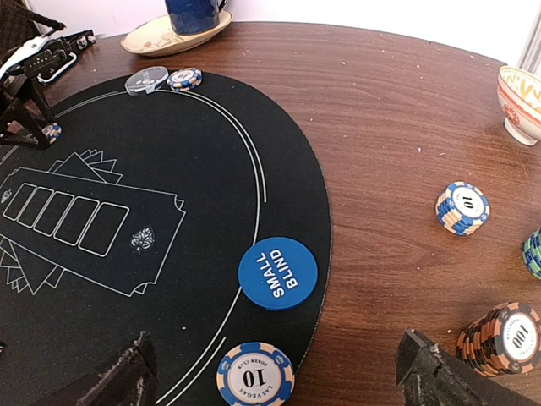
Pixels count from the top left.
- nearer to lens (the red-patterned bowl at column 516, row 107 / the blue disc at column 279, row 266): the blue disc
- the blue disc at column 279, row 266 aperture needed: 4.8 cm
